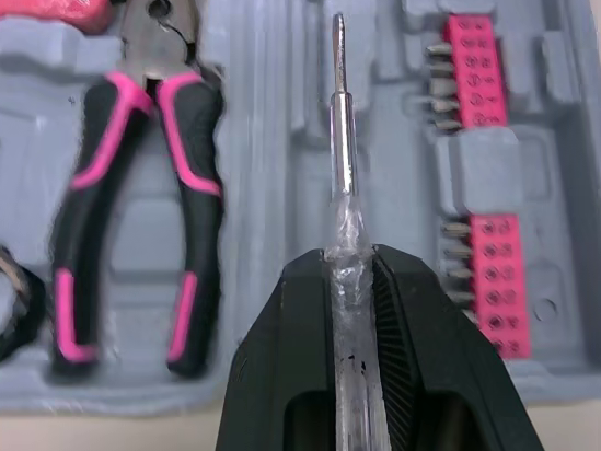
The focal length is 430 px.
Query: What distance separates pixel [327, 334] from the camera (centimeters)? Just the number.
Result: 6.6
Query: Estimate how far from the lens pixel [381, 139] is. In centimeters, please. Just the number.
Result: 15.3
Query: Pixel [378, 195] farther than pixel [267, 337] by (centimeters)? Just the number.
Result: 8.2
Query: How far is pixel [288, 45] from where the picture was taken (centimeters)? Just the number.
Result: 16.0
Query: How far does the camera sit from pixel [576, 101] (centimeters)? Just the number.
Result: 15.0
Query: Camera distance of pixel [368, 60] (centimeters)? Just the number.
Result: 15.9
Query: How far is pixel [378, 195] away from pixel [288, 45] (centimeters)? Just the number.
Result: 6.7
